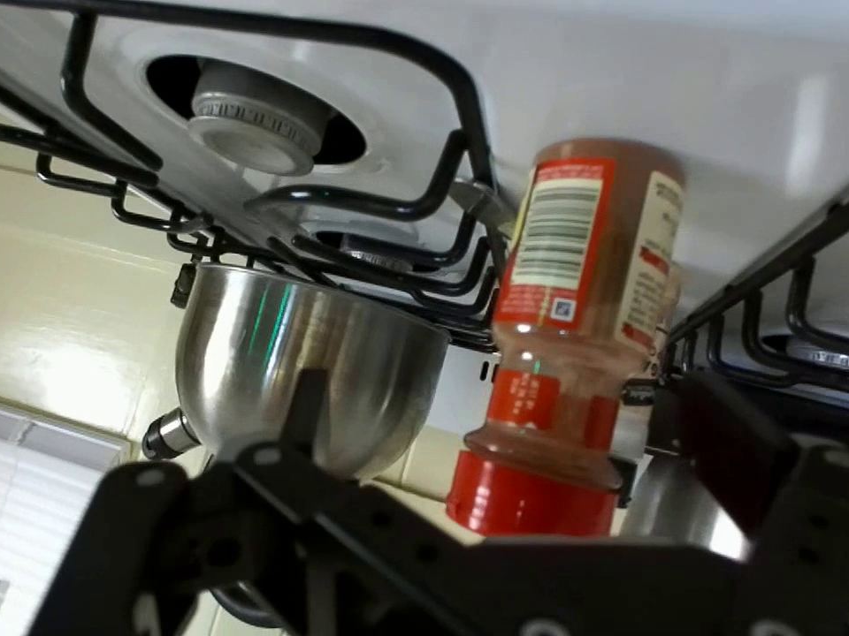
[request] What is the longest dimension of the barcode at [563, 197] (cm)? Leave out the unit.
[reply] 3.1
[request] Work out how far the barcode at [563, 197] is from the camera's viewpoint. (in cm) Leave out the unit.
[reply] 18.0
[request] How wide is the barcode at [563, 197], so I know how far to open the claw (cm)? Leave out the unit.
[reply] 2.0
